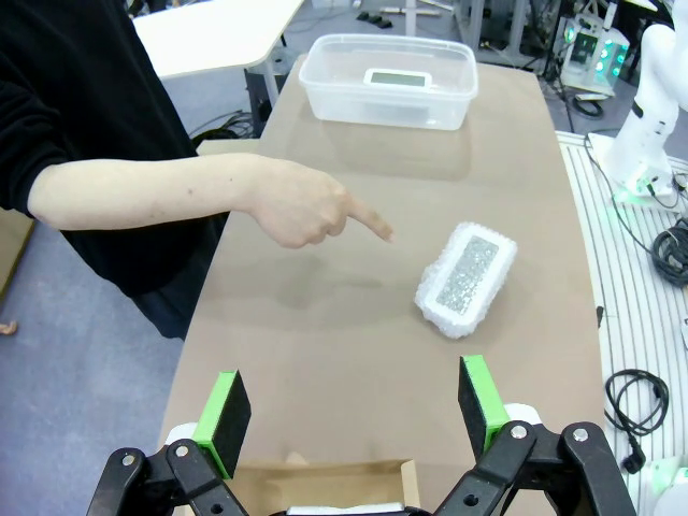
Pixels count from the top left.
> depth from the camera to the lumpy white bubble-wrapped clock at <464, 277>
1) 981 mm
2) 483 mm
2)
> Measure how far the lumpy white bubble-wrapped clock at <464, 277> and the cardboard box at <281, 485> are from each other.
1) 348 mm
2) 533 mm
1)
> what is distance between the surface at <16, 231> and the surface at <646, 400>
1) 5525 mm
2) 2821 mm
2)
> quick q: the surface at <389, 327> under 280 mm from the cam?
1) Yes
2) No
2)
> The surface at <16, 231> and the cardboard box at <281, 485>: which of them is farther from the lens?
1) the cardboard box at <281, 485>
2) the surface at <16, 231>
2)
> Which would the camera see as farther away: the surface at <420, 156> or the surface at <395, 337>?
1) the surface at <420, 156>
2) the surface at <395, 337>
1)
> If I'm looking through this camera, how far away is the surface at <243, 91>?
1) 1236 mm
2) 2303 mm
2)
